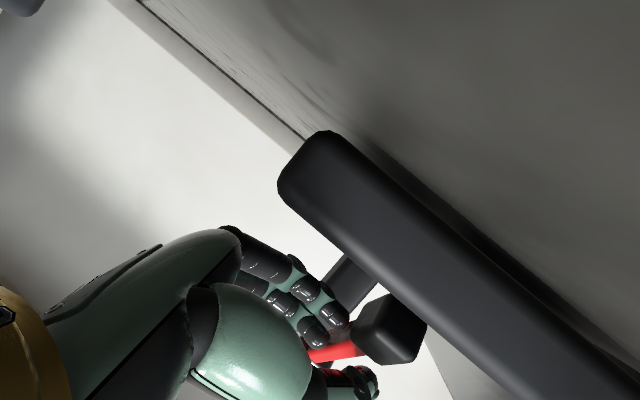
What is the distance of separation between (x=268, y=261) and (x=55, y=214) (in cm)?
83.3

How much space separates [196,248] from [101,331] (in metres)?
0.037

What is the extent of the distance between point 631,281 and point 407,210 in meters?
0.052

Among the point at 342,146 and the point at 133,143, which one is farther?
the point at 133,143

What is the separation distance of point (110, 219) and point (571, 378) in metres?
0.824

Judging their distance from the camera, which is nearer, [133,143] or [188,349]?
[188,349]

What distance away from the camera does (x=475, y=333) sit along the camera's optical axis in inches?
3.62

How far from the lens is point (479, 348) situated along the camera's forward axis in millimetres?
92

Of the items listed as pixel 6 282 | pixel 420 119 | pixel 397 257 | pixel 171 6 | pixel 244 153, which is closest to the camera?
pixel 420 119

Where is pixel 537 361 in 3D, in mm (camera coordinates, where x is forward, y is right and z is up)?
(91, 66, -49)

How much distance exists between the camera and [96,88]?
682 mm

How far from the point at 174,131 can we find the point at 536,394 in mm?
730

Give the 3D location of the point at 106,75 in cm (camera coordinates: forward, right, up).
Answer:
(67.9, -48.3, 28.2)

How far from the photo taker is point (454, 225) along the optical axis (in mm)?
130

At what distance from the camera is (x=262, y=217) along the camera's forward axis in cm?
66.1

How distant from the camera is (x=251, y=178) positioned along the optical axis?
2.162ft

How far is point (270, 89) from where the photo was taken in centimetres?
20.4

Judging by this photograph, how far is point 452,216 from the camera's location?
0.114 m

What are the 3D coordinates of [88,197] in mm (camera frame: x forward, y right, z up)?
(696, -538, 6)

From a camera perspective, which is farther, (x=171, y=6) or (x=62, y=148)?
(x=62, y=148)

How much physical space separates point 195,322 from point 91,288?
0.073ft

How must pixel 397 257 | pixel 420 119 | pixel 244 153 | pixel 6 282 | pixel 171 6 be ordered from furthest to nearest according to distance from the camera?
pixel 6 282 → pixel 244 153 → pixel 171 6 → pixel 397 257 → pixel 420 119

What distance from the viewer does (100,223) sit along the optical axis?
2.286 feet
